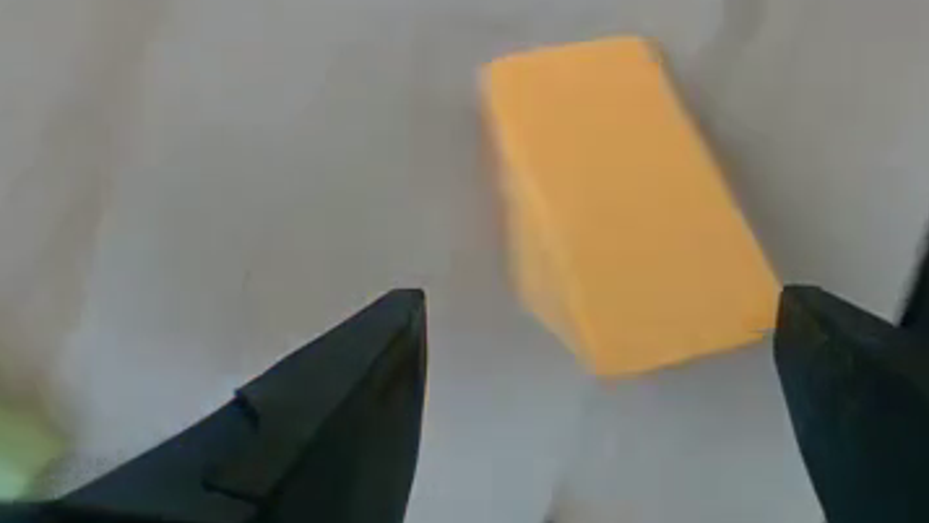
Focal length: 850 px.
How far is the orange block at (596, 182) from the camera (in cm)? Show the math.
Physical size ≈ 5.4 cm
Opposite edges: (530, 50), (685, 360)
Size in pixels = sqrt((685 - 530)^2 + (360 - 50)^2) = 347 px
Depth = focal length * physical size / size in pixels = 850 * 5.4 / 347 = 13.2 cm
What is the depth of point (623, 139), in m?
0.128
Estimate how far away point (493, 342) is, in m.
0.150
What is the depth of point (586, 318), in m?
0.115
